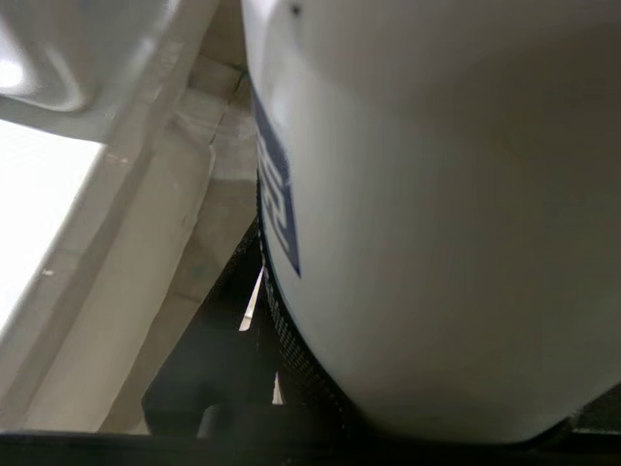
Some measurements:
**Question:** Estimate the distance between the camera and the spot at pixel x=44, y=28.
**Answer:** ~0.147 metres

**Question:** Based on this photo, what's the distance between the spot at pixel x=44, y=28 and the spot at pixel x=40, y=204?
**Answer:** ~0.076 metres

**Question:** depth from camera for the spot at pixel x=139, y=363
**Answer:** ~0.559 metres

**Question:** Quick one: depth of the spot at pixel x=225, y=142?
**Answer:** ~0.676 metres

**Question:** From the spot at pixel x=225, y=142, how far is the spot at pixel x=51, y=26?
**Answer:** ~0.534 metres

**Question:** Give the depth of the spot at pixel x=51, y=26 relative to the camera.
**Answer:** ~0.150 metres

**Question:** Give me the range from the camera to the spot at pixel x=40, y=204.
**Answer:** ~0.189 metres

